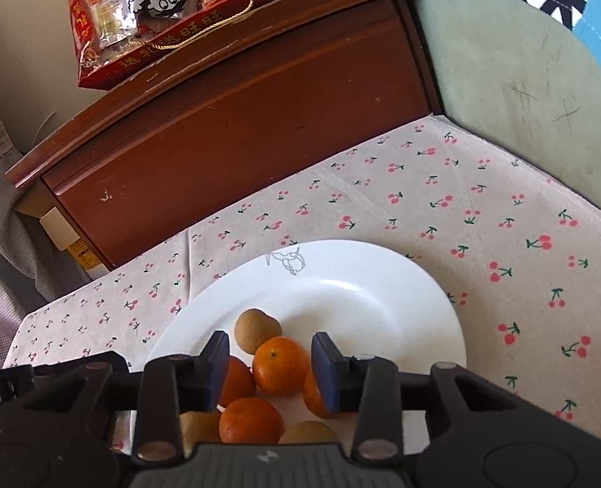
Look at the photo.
Prompt: camera to point (53, 407) distance pls
No need to be exact. Tell me briefly.
Response: Around 63 mm.

Prompt: From the camera's point of view, is point (409, 205) more than 420 mm away?
Response: No

Prompt: the depth at point (8, 66)? No need to be exact. Tell me briefly.
Response: Roughly 578 mm.

Prompt: the camera and point (549, 411) less than 240 mm apart?
Response: Yes

Prompt: what depth is point (537, 190) at
No need to be exact. Tell me briefly.
Response: Estimated at 231 mm.

Prompt: Can you estimate how far point (114, 62) is from point (549, 411)? No need to be exact. Tell me briefly.
Response: Around 634 mm.

